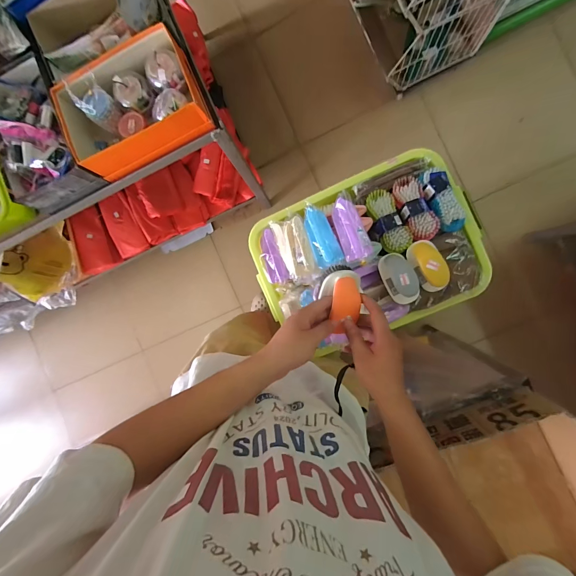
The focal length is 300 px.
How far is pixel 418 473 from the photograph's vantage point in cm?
38.0

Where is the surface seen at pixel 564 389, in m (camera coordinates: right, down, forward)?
(1.306, 0.479, 1.401)

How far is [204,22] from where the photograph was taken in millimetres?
1729

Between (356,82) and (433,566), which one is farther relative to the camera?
(356,82)

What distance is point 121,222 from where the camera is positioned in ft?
4.30

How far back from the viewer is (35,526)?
9.37 inches

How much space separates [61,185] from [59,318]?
3.770ft

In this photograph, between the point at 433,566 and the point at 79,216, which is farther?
the point at 79,216

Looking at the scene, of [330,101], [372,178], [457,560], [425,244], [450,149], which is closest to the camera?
[457,560]

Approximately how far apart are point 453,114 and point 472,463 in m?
1.40

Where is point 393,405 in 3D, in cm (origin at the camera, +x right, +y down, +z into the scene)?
(14.4, 16.0, 40.6)

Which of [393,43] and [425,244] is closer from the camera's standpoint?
[425,244]

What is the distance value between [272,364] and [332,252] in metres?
0.32

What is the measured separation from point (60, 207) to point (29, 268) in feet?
2.29

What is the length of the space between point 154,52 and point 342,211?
0.57 meters

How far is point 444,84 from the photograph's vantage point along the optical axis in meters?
1.31

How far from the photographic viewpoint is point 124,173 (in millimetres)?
768

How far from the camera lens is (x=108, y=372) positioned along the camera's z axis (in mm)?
1734

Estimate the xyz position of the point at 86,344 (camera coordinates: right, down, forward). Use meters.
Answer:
(-1.132, 0.319, 1.667)

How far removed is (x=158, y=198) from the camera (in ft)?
4.21

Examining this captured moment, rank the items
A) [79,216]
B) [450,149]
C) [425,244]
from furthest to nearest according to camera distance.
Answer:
1. [450,149]
2. [79,216]
3. [425,244]

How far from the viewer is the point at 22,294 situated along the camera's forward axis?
1.28 metres

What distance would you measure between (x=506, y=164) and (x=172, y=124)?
140.3 cm
